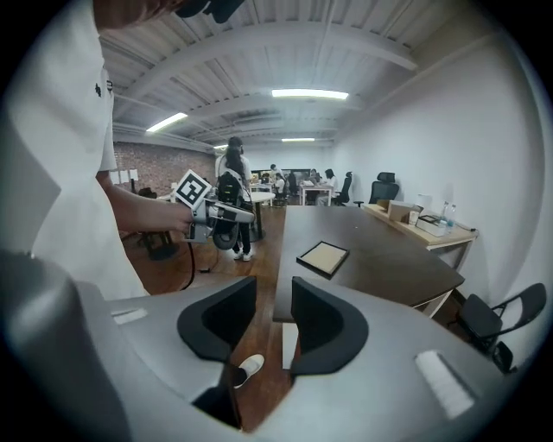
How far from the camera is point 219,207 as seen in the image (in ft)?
0.92

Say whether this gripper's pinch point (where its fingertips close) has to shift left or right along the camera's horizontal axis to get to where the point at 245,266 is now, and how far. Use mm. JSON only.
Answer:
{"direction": "left", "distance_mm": 367}

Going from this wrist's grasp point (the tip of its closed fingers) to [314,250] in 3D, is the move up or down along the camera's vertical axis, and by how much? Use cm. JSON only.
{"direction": "down", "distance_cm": 8.7}

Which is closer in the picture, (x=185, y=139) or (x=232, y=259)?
(x=232, y=259)

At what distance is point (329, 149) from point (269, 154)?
7.962 ft

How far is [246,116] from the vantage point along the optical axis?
307.3cm

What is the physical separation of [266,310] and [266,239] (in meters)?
1.25

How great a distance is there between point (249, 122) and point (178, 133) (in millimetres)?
2487

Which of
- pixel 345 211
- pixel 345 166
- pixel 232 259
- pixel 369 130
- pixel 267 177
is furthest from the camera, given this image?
pixel 267 177

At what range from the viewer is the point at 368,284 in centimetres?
33.7

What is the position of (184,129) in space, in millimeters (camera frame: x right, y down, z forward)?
(-2863, -2752, 3078)

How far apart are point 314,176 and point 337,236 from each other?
3530 mm

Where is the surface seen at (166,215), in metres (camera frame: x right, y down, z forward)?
(-0.246, -0.005, 0.240)

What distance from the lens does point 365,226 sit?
769mm

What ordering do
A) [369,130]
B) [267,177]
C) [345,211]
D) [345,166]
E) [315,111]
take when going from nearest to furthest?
[345,211]
[369,130]
[315,111]
[345,166]
[267,177]

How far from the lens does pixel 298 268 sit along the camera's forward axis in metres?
0.44

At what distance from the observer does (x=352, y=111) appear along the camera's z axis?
2.45m

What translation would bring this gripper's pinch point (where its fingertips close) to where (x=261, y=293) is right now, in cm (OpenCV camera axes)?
(-14.0, 65.6, 101.9)

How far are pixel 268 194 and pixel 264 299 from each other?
153.6 centimetres

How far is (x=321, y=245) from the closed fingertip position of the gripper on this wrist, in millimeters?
510

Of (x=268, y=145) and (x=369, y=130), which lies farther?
(x=268, y=145)

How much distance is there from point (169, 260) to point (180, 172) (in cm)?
346.7

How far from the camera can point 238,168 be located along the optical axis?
50.66 inches

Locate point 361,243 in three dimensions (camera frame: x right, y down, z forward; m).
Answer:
(0.415, 0.128, 0.571)

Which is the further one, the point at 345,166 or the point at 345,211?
the point at 345,166

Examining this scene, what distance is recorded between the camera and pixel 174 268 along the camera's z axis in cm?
134.8

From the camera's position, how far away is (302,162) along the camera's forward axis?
4.91 m
